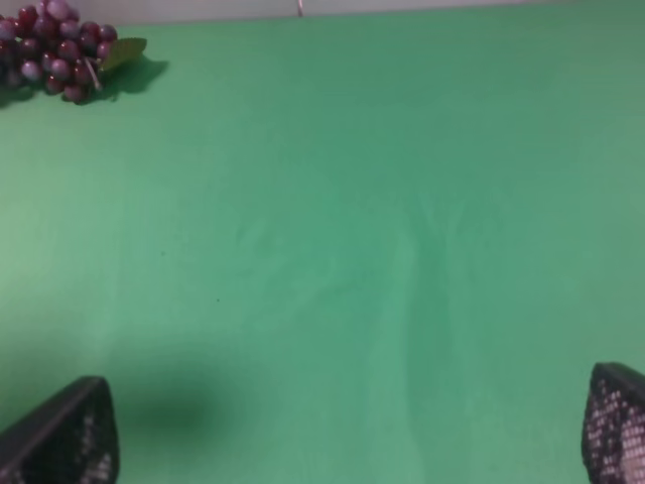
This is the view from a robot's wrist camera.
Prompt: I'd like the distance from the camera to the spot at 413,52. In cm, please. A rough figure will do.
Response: 61 centimeters

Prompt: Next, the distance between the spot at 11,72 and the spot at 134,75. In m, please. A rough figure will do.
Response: 0.11 meters

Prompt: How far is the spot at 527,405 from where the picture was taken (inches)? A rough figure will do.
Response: 14 inches

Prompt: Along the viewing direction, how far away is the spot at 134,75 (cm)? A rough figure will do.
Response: 61 centimeters

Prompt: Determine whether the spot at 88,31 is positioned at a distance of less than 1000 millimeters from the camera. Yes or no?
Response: yes

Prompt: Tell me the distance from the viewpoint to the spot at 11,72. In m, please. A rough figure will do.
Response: 0.59 meters

